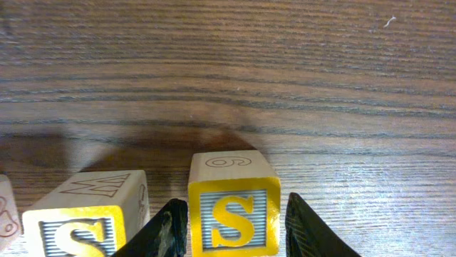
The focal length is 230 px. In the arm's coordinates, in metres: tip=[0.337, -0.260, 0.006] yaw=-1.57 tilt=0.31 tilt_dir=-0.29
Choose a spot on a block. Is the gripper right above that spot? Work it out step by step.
Block: at (233, 180)
Spot straight below the gripper: (225, 211)
Offset right in the picture: about 0.001 m
Offset up in the picture: about 0.019 m
Picture right, in the arm's axes = (cos(yaw), sin(yaw)) = (cos(-1.57), sin(-1.57)) = (0.001, -1.000)
Picture up, in the arm's axes = (-sin(yaw), cos(yaw)) = (1.000, 0.001)
Move = offset right * picture right + offset up * picture up = 0.001 * (0.001, -1.000) + 0.019 * (1.000, 0.001) = (0.019, -0.001) m
New position = tip + move = (0.337, -0.260) + (0.019, -0.001) = (0.356, -0.261) m
Length of the move = sqrt(0.019^2 + (-0.001)^2) = 0.019 m
Lined up (within 0.02 m)? 0.019 < 0.02, so yes
